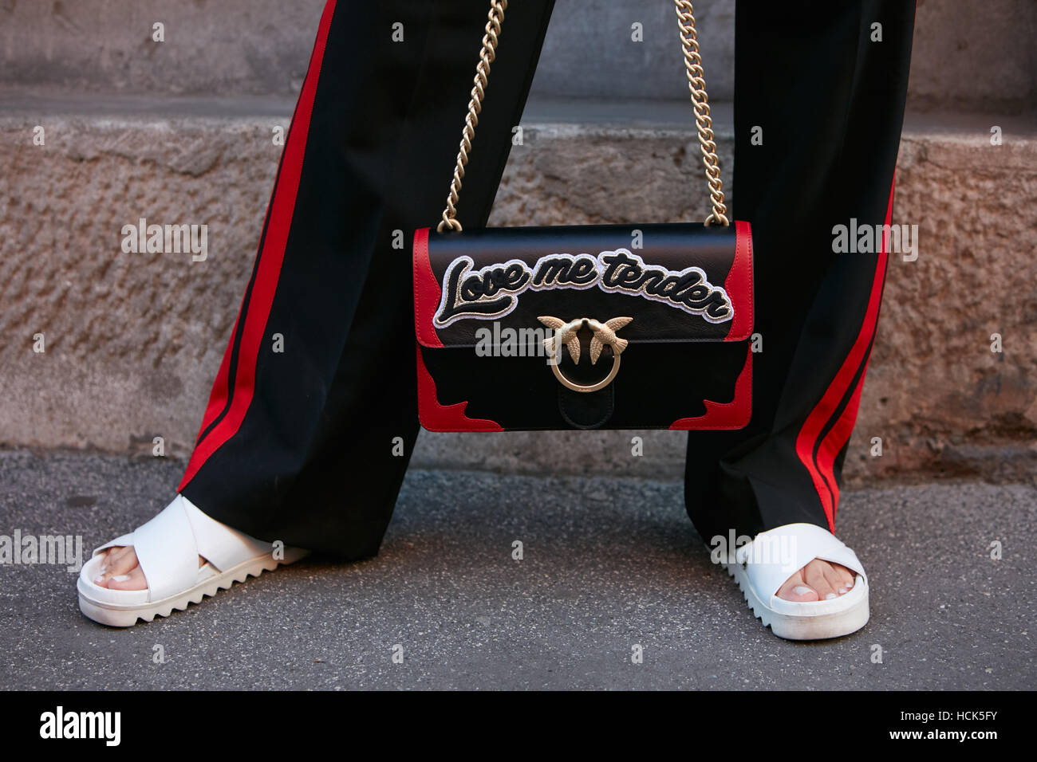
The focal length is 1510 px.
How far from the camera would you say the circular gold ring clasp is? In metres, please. 1.23
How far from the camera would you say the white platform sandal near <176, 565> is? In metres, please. 1.27
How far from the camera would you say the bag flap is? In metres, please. 1.21
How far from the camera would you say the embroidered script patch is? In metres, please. 1.21
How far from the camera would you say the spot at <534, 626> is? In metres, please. 1.27
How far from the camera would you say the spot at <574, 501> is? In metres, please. 1.56
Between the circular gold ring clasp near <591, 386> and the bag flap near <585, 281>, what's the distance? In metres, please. 0.09
